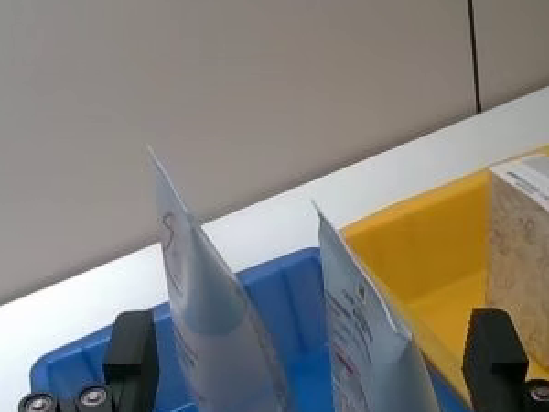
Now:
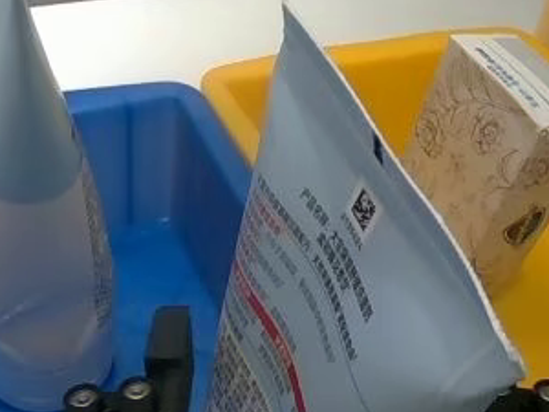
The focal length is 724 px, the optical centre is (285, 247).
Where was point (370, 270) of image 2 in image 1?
[363, 317]
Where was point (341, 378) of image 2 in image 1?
[369, 376]
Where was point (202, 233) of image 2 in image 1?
hidden
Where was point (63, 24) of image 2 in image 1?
[239, 225]
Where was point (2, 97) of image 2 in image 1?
[197, 281]
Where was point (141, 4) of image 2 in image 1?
[292, 196]
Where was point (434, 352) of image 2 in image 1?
[385, 344]
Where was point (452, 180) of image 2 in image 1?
[520, 268]
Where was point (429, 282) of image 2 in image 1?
[377, 314]
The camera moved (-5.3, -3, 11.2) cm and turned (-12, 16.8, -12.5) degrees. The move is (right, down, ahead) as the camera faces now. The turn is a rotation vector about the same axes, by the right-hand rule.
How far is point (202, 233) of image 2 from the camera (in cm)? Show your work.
Match in image 1: hidden, so can't triangulate
Estimated depth ≈ 28.9 cm
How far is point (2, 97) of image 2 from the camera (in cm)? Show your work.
Match in image 1: (197, 281)
Lens distortion: small
Without the rotation = (197, 281) rotated by (12, -16.8, 12.5) degrees = (-24, 78)
Shift in x = -24 - 2 = -26 px
Pixels from centre = -24 - 285 = -309 px
Depth = (focal length * move right - pixels from centre * move ahead) / shift = (724 * (-5.3) - (-309) * 11.2) / (-26) = (-3837.2 - (-3460.8)) / (-26) = -376.4 / (-26) = 14.5 cm
